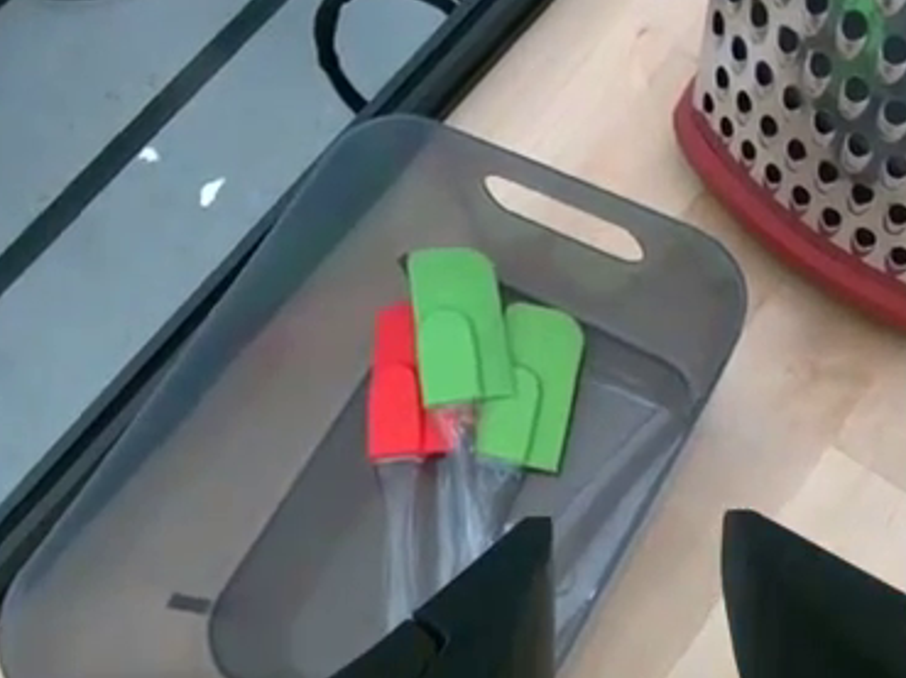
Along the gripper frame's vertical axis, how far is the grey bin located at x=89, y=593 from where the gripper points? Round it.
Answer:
down: 11 centimetres
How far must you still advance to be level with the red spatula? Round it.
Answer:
16 centimetres
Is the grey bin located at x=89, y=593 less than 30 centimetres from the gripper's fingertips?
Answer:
yes
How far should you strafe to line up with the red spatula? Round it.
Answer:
left: 7 centimetres
